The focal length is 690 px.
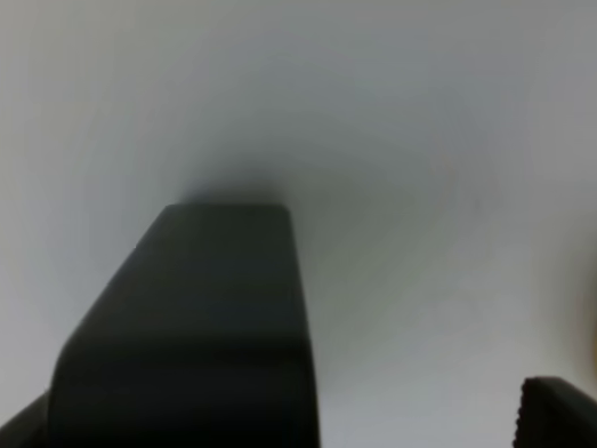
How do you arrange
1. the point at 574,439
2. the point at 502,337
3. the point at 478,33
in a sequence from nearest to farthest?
the point at 574,439, the point at 478,33, the point at 502,337

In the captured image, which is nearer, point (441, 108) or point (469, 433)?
point (441, 108)

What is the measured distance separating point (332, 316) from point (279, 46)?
7.1 centimetres

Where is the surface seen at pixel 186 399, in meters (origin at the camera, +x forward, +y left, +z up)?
(0.089, 0.014, -0.022)

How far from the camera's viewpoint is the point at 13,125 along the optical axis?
16.9 cm

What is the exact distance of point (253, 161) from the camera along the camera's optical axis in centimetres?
17.4

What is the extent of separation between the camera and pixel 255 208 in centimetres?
17.0

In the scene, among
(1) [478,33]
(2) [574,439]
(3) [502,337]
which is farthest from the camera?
(3) [502,337]

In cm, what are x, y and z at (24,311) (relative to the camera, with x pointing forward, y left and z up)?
(18.1, 7.2, -2.3)

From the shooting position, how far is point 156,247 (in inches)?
5.22

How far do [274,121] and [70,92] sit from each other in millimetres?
50

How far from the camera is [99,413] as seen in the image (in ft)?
0.289

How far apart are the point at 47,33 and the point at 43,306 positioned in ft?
0.226

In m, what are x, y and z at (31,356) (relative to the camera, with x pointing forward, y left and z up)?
(0.184, 0.071, -0.035)

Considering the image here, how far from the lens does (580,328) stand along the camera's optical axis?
18.9cm

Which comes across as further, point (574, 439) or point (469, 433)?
point (469, 433)

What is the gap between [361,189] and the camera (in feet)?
0.581

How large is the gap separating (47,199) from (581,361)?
0.486 ft

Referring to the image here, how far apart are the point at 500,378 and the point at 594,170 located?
0.200 feet

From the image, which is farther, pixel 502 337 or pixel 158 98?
pixel 502 337

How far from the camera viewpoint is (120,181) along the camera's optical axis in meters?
0.173

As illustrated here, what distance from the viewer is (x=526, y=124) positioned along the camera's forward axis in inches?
6.87

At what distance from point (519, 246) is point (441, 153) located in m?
0.033
